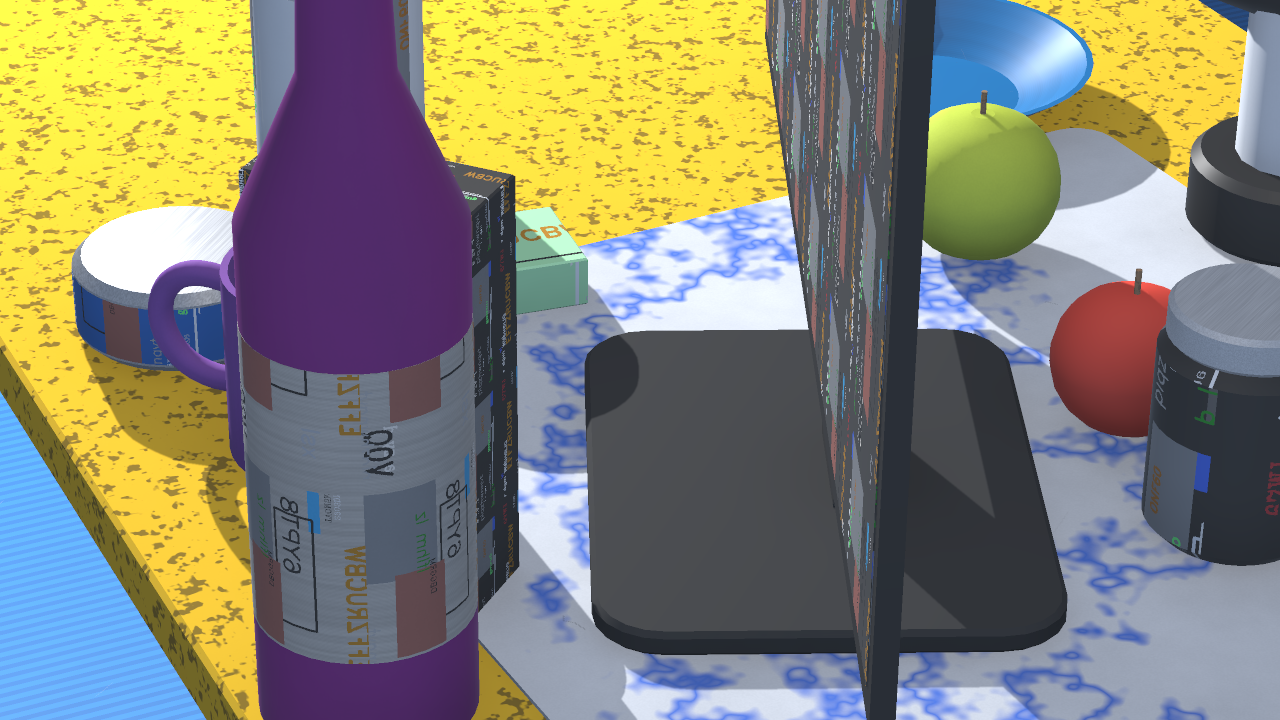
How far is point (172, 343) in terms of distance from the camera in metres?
1.328

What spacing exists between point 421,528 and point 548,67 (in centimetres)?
55.7

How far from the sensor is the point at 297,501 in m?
1.102

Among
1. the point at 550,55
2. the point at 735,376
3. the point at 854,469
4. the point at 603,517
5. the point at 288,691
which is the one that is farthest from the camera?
the point at 550,55

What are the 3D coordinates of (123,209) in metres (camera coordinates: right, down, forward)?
(-0.226, -0.066, 1.498)

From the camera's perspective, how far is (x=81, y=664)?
257.5cm

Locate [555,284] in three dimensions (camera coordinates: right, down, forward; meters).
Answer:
(-0.035, -0.031, 1.414)

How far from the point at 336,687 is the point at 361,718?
14 millimetres

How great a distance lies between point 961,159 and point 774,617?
11.49 inches

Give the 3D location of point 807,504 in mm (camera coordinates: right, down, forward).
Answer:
(62, 54, 1270)

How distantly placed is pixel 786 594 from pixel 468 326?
0.610 ft

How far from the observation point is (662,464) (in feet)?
4.245

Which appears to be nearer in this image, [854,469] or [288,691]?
[854,469]

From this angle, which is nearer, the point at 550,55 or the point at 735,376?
the point at 735,376

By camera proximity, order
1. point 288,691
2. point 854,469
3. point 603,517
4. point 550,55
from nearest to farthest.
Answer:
point 854,469 → point 288,691 → point 603,517 → point 550,55

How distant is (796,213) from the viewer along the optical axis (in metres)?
1.305

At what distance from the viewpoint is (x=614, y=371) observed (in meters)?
1.355

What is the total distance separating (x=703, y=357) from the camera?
1.365 m

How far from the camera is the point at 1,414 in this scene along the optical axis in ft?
9.498

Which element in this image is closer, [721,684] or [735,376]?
[721,684]

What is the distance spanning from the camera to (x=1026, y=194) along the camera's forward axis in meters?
1.425

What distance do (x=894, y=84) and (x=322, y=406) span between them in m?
0.235

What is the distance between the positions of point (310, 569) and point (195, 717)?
4.708 ft
